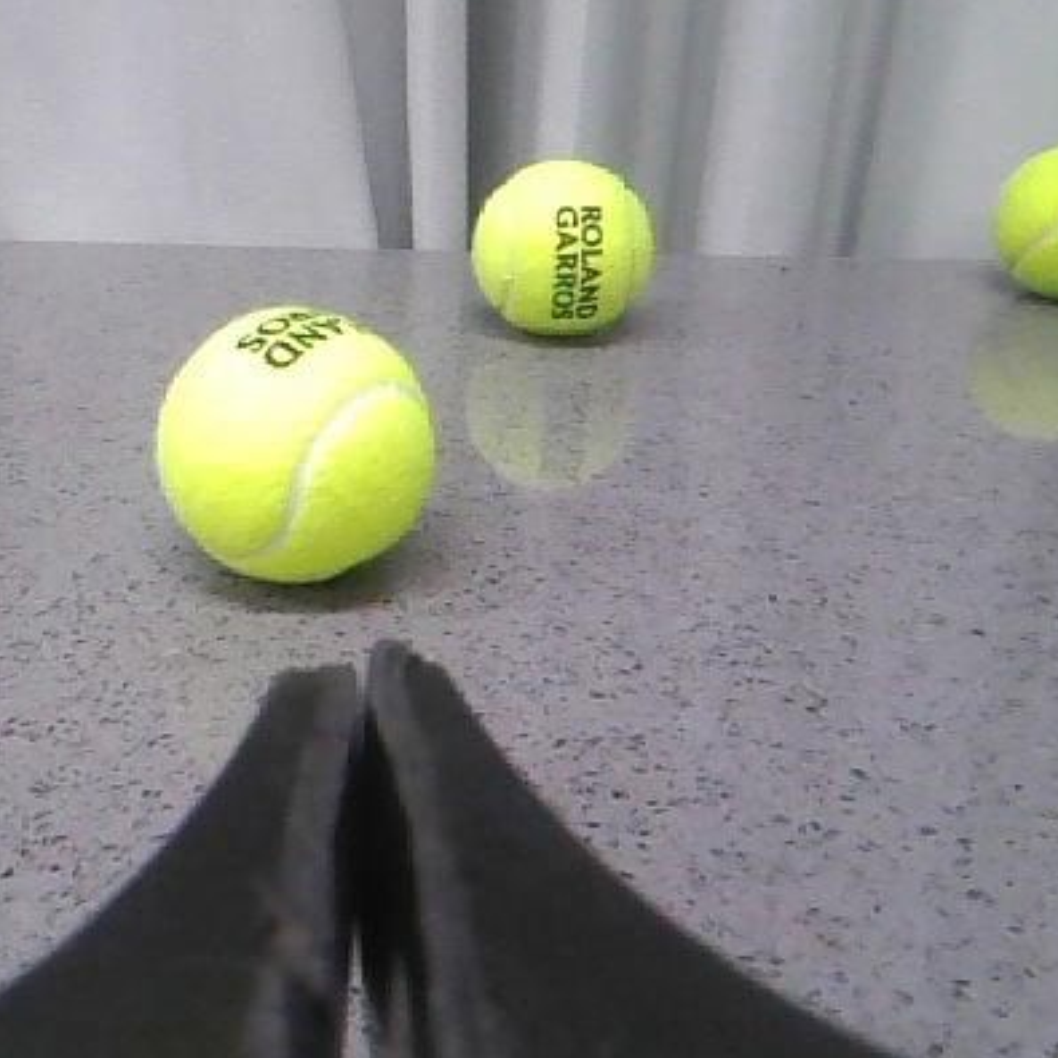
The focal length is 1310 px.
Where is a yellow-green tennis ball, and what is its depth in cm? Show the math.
Pixel: (561, 250)
Endpoints: (472, 247), (652, 247)
Size in pixels = 652 - 472 = 180 px
Physical size ≈ 6.9 cm
Distance from the camera = focal length * physical size / size in pixels = 1310 * 6.9 / 180 = 50.2 cm
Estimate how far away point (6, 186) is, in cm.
66.5
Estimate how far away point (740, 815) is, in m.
0.250
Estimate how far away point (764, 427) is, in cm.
43.6
